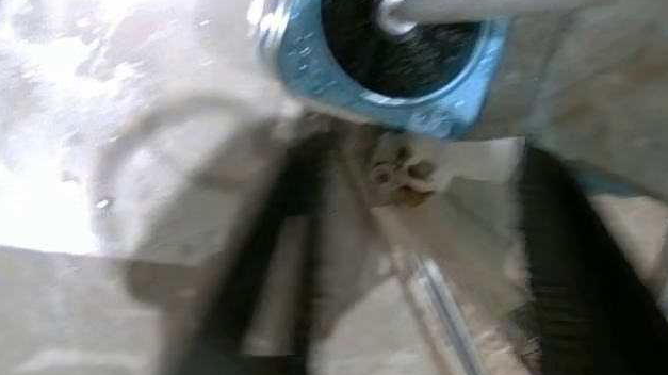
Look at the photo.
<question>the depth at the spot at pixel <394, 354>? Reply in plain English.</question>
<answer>The spot at pixel <394, 354> sits about 542 mm away.</answer>
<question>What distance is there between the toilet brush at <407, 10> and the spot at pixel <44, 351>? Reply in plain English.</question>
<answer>That's roughly 362 mm.</answer>
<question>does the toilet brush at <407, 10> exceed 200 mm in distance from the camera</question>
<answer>yes</answer>
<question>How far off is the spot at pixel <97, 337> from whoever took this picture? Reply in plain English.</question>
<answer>It's roughly 502 mm from the lens.</answer>
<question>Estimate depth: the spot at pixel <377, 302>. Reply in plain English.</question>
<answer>I'd estimate 532 mm.</answer>
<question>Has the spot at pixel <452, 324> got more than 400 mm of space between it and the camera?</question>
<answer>yes</answer>
